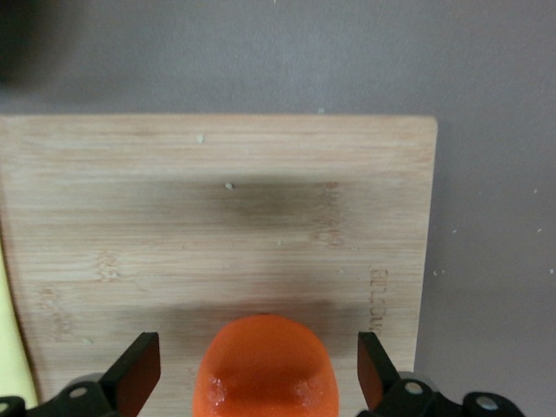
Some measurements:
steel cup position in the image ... no steel cup visible
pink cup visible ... false
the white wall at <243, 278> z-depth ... not in view
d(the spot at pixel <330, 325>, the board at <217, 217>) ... 91 millimeters
